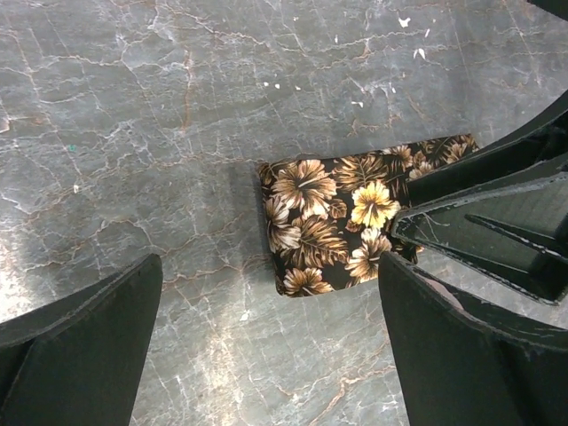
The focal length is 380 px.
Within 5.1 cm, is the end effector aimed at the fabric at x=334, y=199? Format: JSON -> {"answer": true}
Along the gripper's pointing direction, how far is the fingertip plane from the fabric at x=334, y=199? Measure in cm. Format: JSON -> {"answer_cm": 5}
